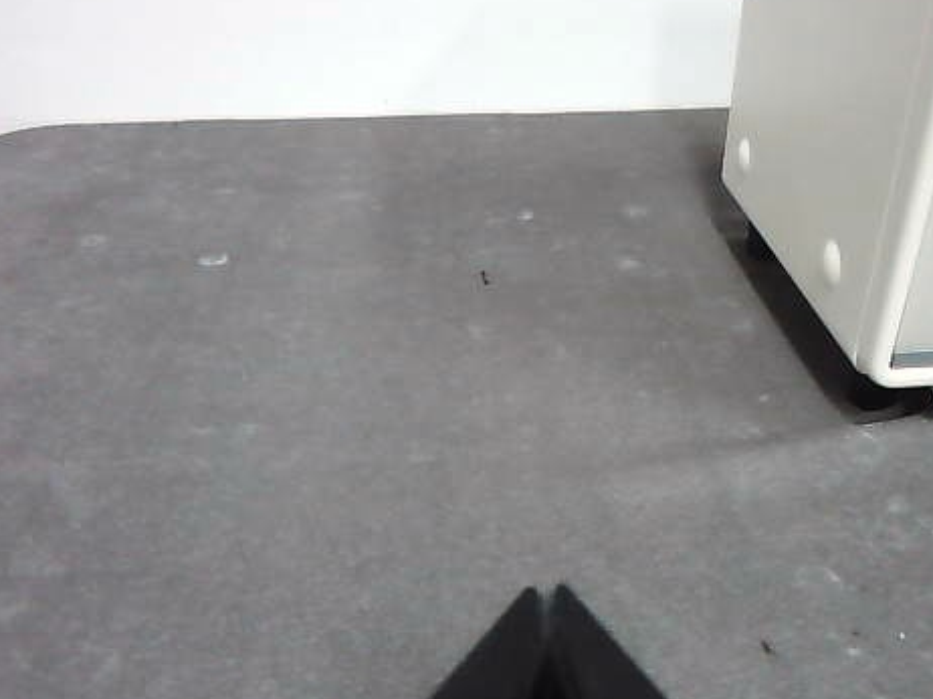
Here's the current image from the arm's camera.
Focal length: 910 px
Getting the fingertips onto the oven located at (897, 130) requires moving 4.5 in to the right, 1.8 in up and 8.3 in forward.
